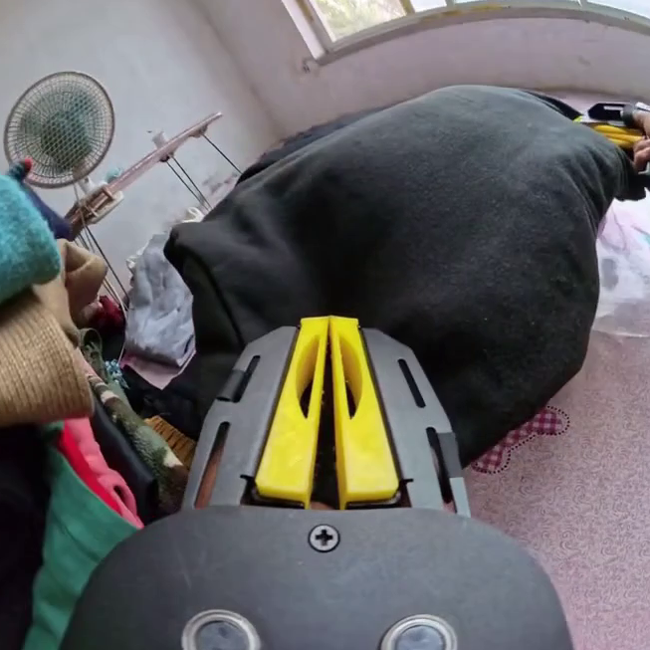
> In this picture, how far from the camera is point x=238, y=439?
2.8 inches
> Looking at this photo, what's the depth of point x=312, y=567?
1.6 inches
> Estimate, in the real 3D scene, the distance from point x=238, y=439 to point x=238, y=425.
0.2 inches
